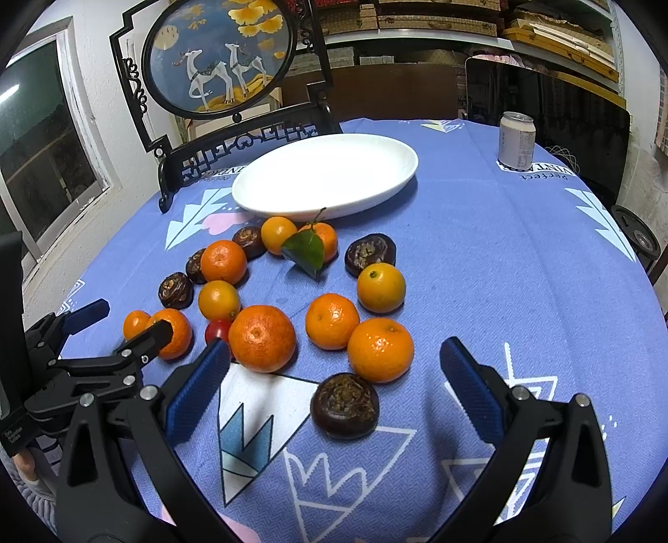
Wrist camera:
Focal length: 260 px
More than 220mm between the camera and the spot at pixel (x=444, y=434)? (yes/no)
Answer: No.
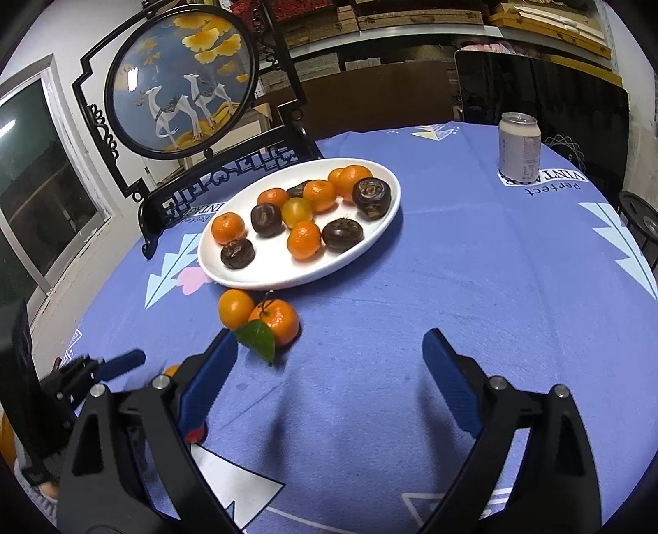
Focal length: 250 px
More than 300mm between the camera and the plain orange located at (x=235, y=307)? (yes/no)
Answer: No.
